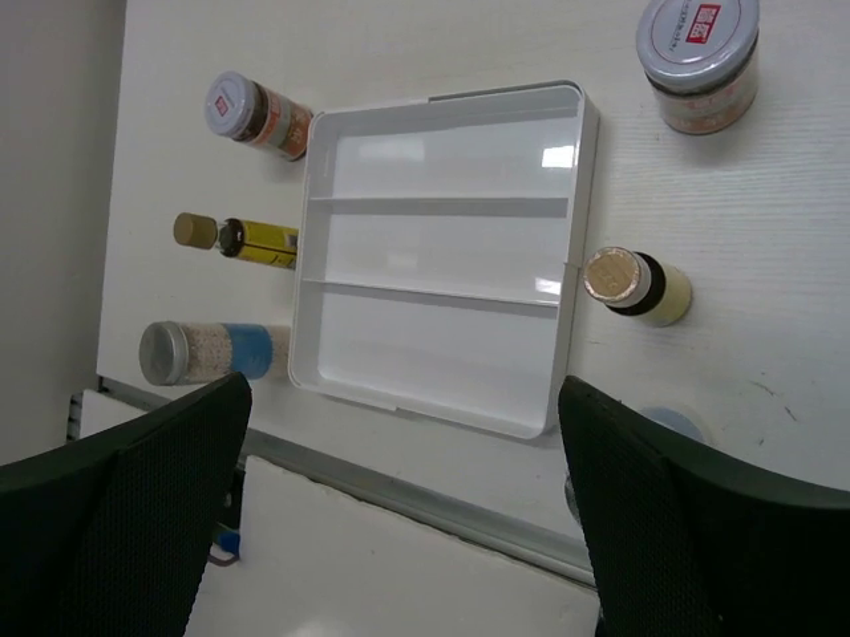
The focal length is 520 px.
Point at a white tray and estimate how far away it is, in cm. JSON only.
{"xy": [441, 242], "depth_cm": 47.3}
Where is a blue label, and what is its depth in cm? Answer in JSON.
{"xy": [253, 341], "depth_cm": 52.5}
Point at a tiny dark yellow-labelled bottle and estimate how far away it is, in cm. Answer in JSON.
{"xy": [255, 242], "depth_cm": 48.7}
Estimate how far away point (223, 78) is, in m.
0.502
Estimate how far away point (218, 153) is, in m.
0.655
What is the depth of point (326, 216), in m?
0.537
